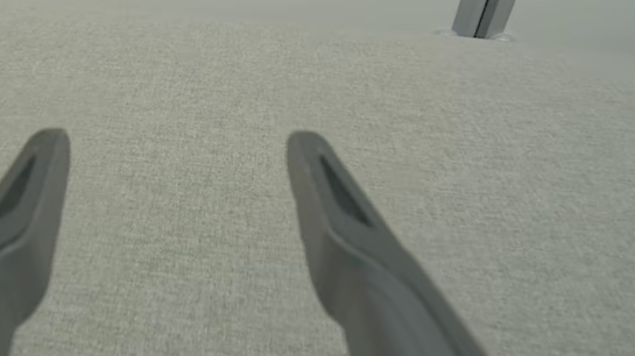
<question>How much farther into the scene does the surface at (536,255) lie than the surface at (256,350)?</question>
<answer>5.4cm</answer>
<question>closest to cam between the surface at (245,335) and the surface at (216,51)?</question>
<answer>The surface at (245,335)</answer>
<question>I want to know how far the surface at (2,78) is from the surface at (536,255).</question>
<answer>28.3cm</answer>
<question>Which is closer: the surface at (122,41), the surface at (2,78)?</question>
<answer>The surface at (2,78)</answer>
